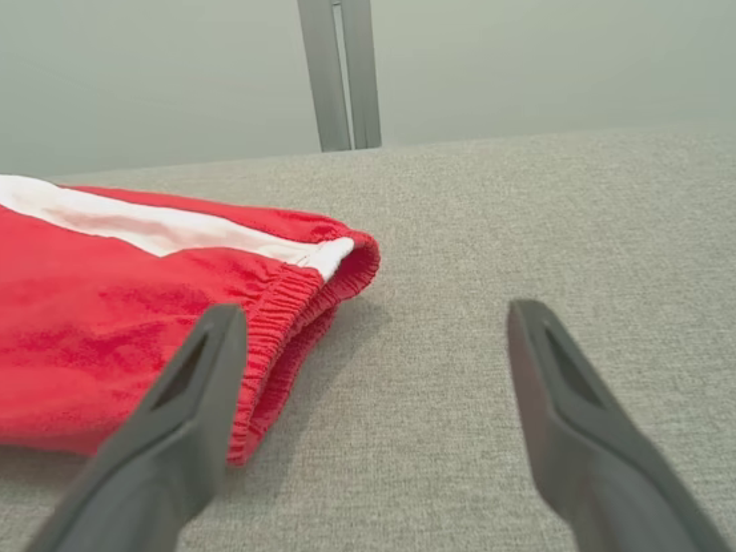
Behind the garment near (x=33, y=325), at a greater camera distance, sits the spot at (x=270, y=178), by 19.6 cm.
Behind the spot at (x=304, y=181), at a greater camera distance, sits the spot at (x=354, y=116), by 33.3 cm.
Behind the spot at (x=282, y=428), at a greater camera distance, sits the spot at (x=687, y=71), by 47.5 cm.
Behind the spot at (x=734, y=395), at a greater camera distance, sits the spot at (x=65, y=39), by 46.8 cm.
